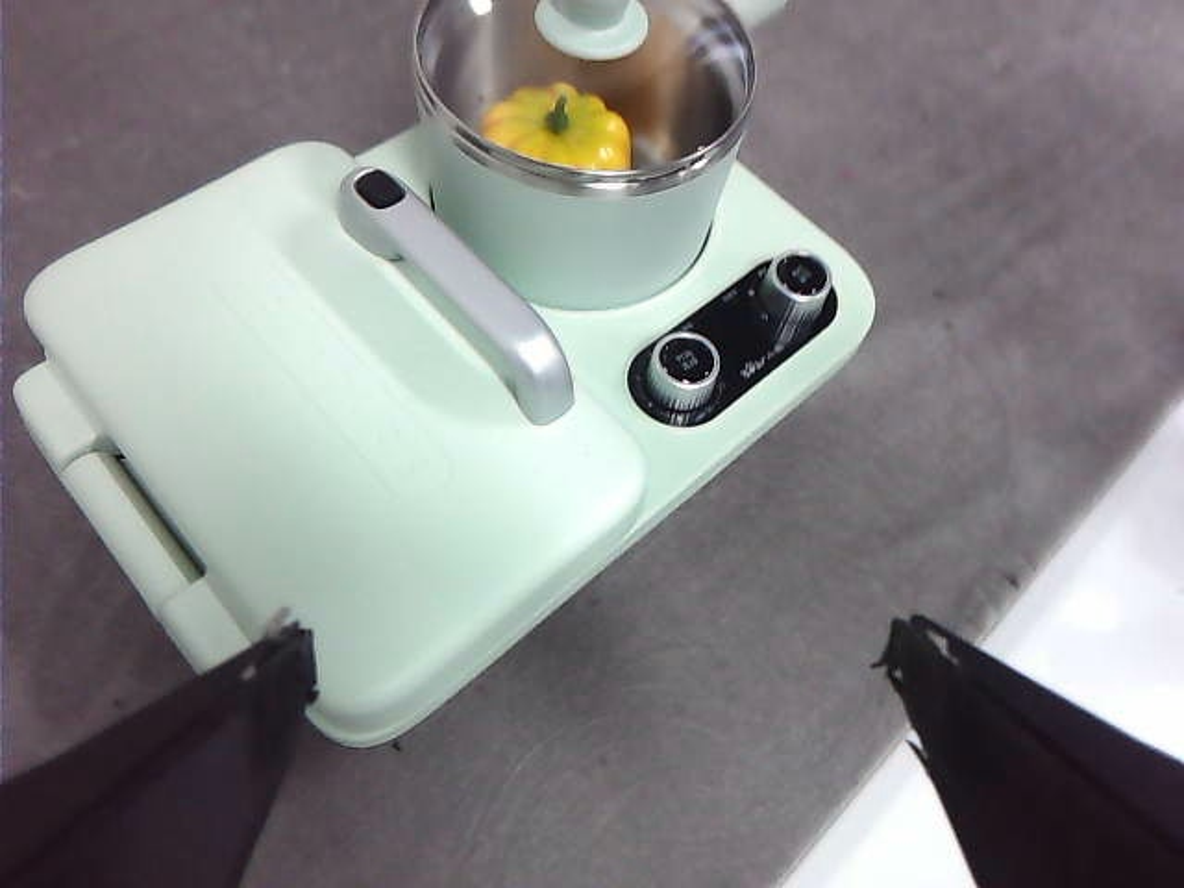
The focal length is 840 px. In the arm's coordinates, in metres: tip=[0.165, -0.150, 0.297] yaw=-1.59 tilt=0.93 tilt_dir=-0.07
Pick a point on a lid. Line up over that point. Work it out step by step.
Lid: at (676, 74)
Spot straight below the gripper: (567, 868)
Offset right in the picture ≈ 0.042 m
Offset up in the picture ≈ 0.322 m
Picture right, in the arm's axes = (cos(yaw), sin(yaw)) = (cos(-1.59), sin(-1.59)) = (-0.019, -1.000)
Picture up, in the arm's axes = (-sin(yaw), cos(yaw)) = (1.000, -0.019)
Move = offset right · picture right + offset up · picture up = 0.042 · (-0.019, -1.000) + 0.322 · (1.000, -0.019) = (0.321, -0.048) m
New position = tip + move = (0.165, -0.150) + (0.321, -0.048) = (0.486, -0.198) m
Length of the move = √(0.321² + (-0.048)²) = 0.325 m
Lined up before the move (within 0.02 m)? 0.325 ≥ 0.02, so no
